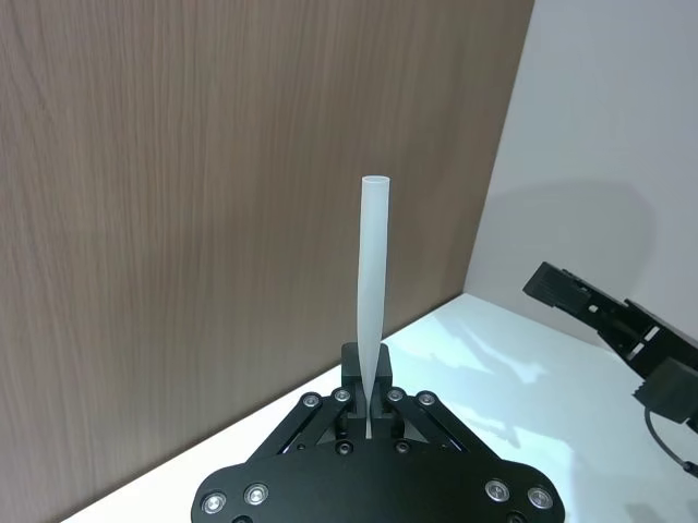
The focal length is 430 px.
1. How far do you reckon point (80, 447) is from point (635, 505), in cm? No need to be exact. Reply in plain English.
Going straight from point (80, 447) to point (635, 505) covers 51 centimetres.
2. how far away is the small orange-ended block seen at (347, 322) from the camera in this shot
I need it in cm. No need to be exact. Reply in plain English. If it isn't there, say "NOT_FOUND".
NOT_FOUND
